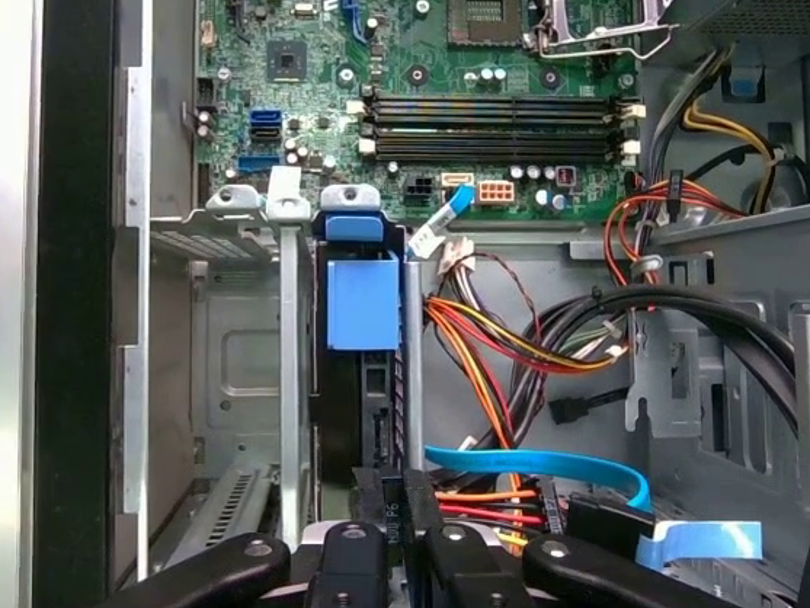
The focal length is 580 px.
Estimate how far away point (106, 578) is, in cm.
14.5
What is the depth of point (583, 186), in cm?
31.7
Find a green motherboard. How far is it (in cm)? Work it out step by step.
Location: (425, 53)
Endpoints: (198, 68), (634, 68)
Span in pixels = 634 − 198 = 436 px
Actual span ≈ 24.2 cm
Depth = focal length × actual span / span in pixels = 580 × 24.2 / 436 = 32.2 cm
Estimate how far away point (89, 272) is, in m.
0.148
